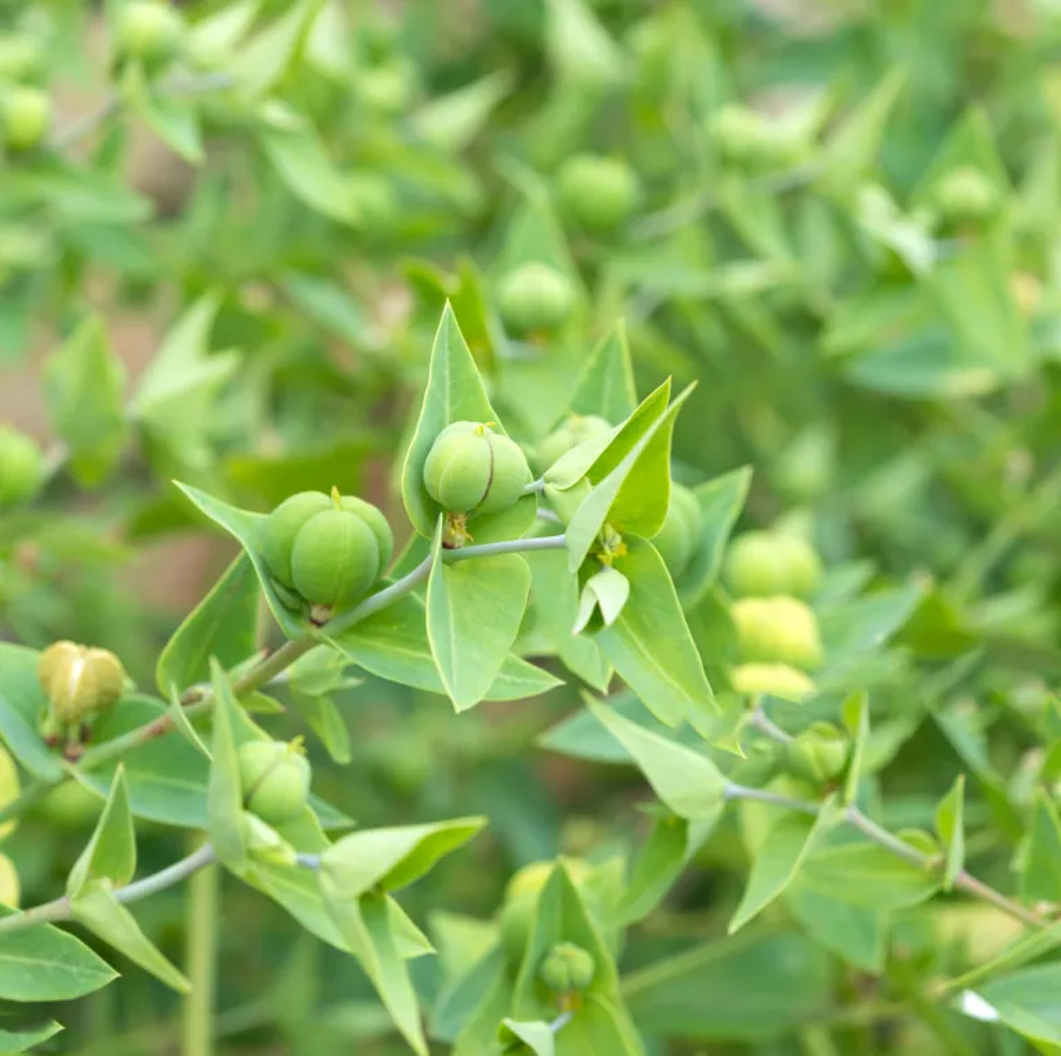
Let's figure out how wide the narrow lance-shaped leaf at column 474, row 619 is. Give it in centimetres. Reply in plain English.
The width across the narrow lance-shaped leaf at column 474, row 619 works out to 1.1 cm.
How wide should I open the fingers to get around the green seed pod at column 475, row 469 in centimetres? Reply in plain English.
To grasp the green seed pod at column 475, row 469, the gripper must open about 1.2 cm.
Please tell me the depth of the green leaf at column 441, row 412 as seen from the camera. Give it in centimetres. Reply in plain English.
In camera coordinates, the green leaf at column 441, row 412 has a depth of 28.2 cm.
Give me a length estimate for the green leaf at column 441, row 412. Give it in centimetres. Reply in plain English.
At full length, the green leaf at column 441, row 412 measures close to 2.9 cm.
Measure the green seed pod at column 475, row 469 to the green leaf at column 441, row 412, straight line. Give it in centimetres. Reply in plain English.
A straight line from the green seed pod at column 475, row 469 to the green leaf at column 441, row 412 would be 1.5 cm long.
